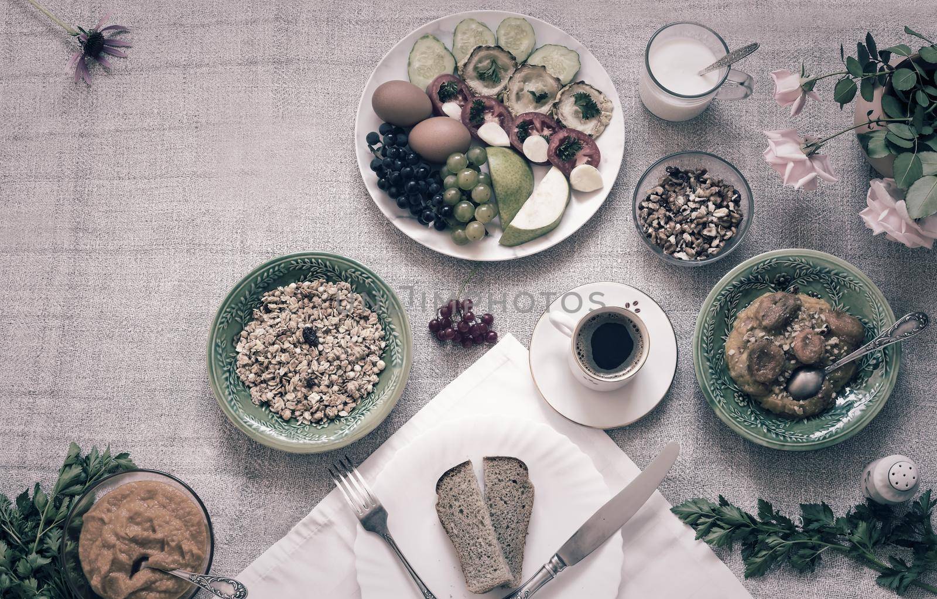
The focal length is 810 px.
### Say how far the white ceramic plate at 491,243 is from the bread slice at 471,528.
approx 11.2 inches

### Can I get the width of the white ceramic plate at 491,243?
Somewhere near 10.9 inches.

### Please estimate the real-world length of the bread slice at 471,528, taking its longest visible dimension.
Roughly 4.7 inches.

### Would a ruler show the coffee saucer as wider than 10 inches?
nope

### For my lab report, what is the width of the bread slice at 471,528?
Maybe 1.6 inches.

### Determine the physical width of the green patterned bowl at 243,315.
8.1 inches

